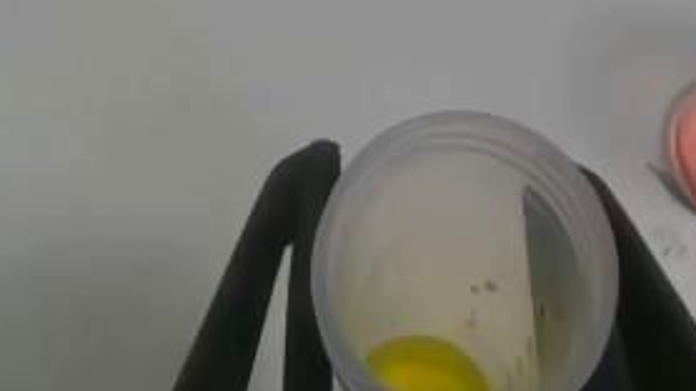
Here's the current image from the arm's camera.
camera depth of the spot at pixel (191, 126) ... 12.3 in
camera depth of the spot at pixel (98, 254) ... 11.5 in
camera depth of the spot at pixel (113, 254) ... 11.5 in
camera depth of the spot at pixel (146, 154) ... 12.1 in
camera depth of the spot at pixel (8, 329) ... 11.0 in
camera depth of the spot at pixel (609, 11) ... 13.6 in
